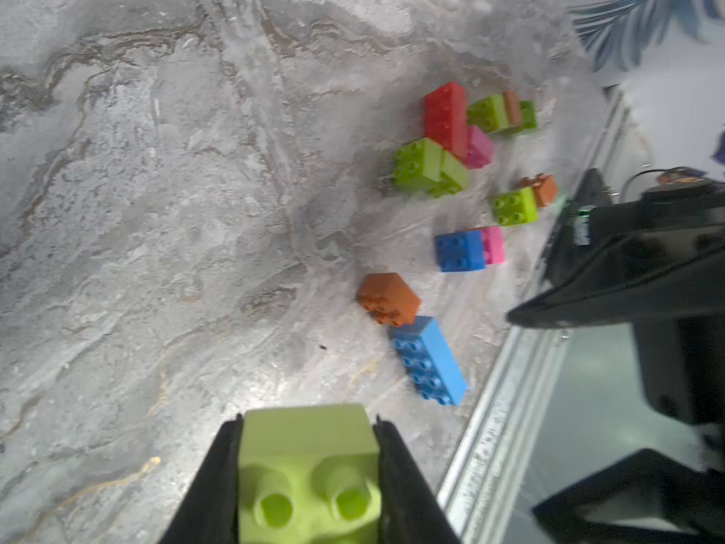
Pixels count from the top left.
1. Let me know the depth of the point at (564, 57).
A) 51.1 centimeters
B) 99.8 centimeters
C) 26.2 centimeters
A) 51.1 centimeters
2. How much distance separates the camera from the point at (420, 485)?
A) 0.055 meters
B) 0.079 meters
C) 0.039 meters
B) 0.079 meters
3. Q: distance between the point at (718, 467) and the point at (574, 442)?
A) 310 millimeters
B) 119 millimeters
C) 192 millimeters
A) 310 millimeters
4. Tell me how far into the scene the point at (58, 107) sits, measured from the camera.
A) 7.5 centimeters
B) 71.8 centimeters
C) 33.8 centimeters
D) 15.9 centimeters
D) 15.9 centimeters
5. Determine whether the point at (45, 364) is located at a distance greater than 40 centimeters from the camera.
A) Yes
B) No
B) No
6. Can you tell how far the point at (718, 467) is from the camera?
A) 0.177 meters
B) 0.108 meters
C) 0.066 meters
A) 0.177 meters
